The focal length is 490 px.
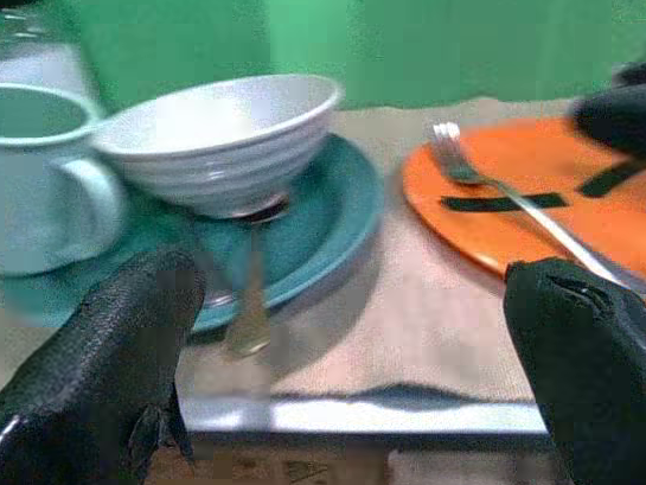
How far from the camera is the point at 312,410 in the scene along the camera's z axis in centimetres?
20.0

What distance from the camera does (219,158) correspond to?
0.222 metres

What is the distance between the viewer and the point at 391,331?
227 mm

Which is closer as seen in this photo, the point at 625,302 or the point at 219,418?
the point at 625,302

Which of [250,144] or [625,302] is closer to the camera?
[625,302]

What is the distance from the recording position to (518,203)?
278 millimetres

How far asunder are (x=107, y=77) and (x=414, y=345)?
14.23 inches

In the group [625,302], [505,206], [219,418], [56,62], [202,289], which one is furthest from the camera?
[56,62]

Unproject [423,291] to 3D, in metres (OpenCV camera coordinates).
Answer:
(0.051, 0.025, 0.245)

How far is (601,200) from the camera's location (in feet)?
0.922

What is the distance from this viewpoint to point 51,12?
36.2 centimetres

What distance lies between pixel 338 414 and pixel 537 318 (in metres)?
0.129

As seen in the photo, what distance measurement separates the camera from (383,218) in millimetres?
294

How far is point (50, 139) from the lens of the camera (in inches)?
7.89

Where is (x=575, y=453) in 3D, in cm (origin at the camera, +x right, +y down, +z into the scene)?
(3.9, 3.3, 7.6)

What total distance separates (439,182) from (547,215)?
0.222 ft

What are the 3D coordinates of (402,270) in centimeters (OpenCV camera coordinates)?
(4.2, 1.5, 25.7)

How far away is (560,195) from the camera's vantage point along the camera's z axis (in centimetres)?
29.0

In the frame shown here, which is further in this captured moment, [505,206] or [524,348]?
[505,206]

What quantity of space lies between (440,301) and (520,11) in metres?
0.276

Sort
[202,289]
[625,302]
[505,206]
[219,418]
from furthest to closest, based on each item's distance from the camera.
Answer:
[505,206] → [219,418] → [202,289] → [625,302]

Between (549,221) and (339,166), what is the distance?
0.409ft

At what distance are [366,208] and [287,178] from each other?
0.151 feet
